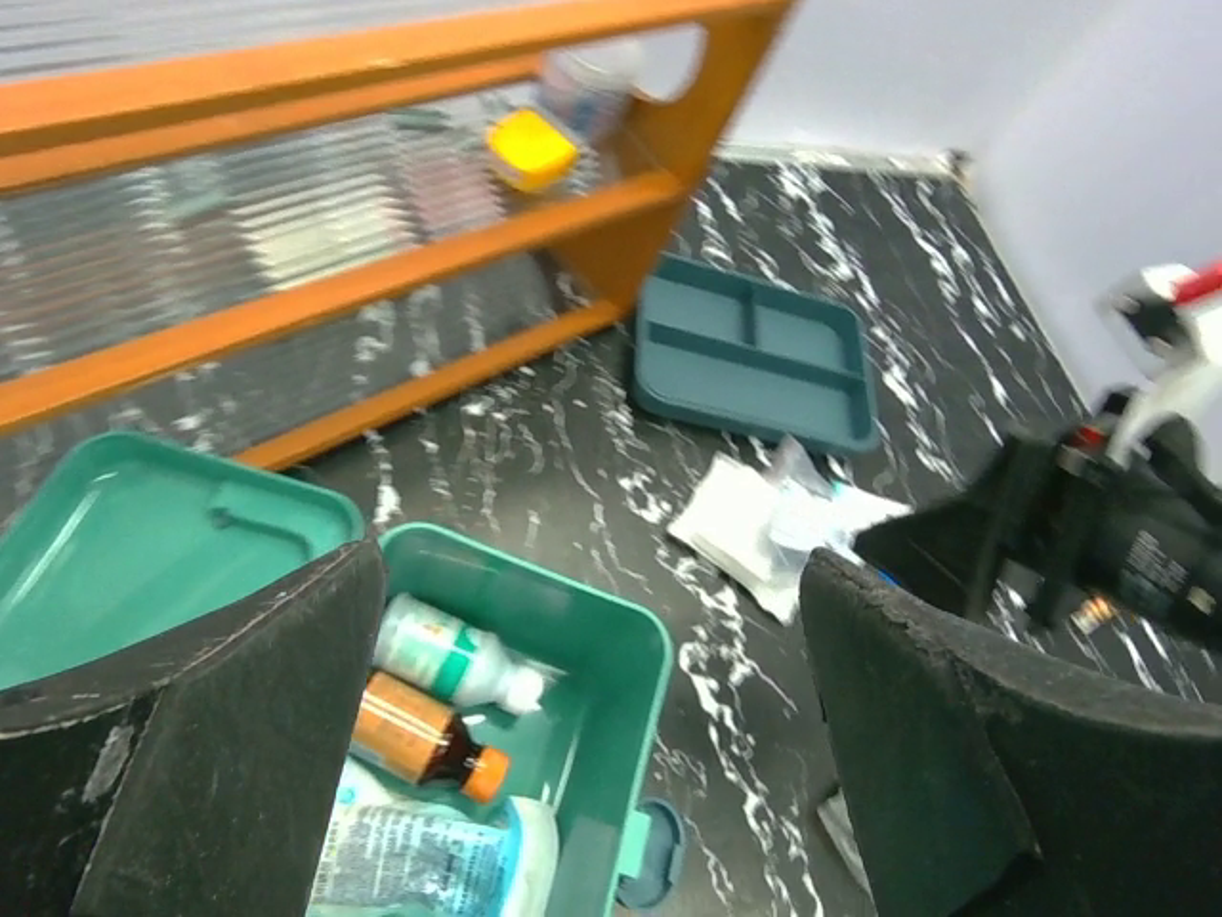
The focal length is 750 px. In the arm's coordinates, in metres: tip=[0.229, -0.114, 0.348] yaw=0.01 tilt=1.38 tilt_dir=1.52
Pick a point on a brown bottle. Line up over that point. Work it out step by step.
Brown bottle: pixel (409, 734)
Going straight down, the gripper lands at: (419, 752)
Offset right in the image ≈ -0.006 m
Offset up in the image ≈ 0.009 m
Image right, in the arm's axes = (cos(yaw), sin(yaw)) = (cos(0.01), sin(0.01)) = (1.000, 0.010)
Image up, in the arm's axes = (-sin(yaw), cos(yaw)) = (-0.010, 1.000)
Move = offset right × image right + offset up × image up = -0.006 × (1.000, 0.010) + 0.009 × (-0.010, 1.000) = (-0.006, 0.009) m
New position = tip + move = (0.229, -0.114) + (-0.006, 0.009) = (0.223, -0.105) m
Distance to move = √((-0.006)² + 0.009²) = 0.011 m
Lined up before moving (within 0.02 m)? 0.011 < 0.02, so yes
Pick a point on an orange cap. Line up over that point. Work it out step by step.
Orange cap: pixel (489, 772)
Going straight down, the gripper lands at: (419, 752)
Offset right in the image ≈ 0.039 m
Offset up in the image ≈ -0.007 m
Image right, in the arm's axes = (cos(yaw), sin(yaw)) = (cos(0.01), sin(0.01)) = (1.000, 0.010)
Image up, in the arm's axes = (-sin(yaw), cos(yaw)) = (-0.010, 1.000)
Move = offset right × image right + offset up × image up = 0.039 × (1.000, 0.010) + (-0.007) × (-0.010, 1.000) = (0.039, -0.007) m
New position = tip + move = (0.229, -0.114) + (0.039, -0.007) = (0.268, -0.121) m
Distance to move = √(0.039² + (-0.007)²) = 0.040 m
Lined up before moving (within 0.02 m)? 0.040 ≥ 0.02, so no
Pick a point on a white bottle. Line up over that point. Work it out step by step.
White bottle: pixel (461, 663)
Going straight down, the gripper lands at: (419, 752)
Offset right in the image ≈ 0.017 m
Offset up in the image ≈ 0.049 m
Image right, in the arm's axes = (cos(yaw), sin(yaw)) = (cos(0.01), sin(0.01)) = (1.000, 0.010)
Image up, in the arm's axes = (-sin(yaw), cos(yaw)) = (-0.010, 1.000)
Move = offset right × image right + offset up × image up = 0.017 × (1.000, 0.010) + 0.049 × (-0.010, 1.000) = (0.017, 0.049) m
New position = tip + move = (0.229, -0.114) + (0.017, 0.049) = (0.246, -0.065) m
Distance to move = √(0.017² + 0.049²) = 0.052 m
Lined up before moving (within 0.02 m)? 0.052 ≥ 0.02, so no
